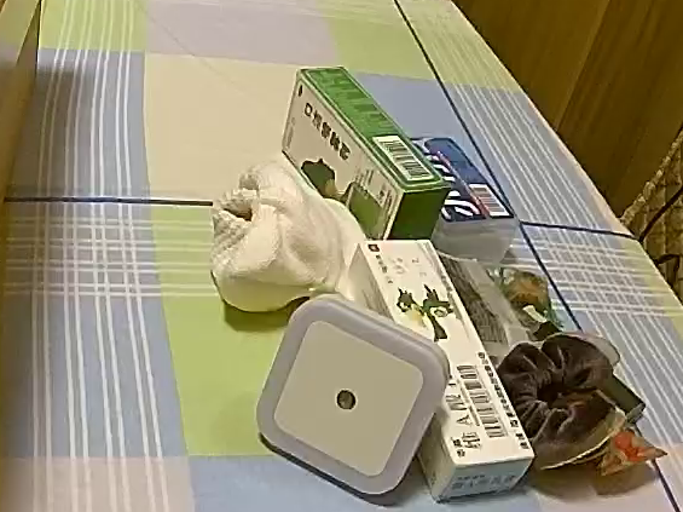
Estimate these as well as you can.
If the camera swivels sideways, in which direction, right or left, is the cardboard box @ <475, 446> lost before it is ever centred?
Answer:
Left.
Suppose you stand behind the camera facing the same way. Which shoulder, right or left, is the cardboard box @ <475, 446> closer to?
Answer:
Right.
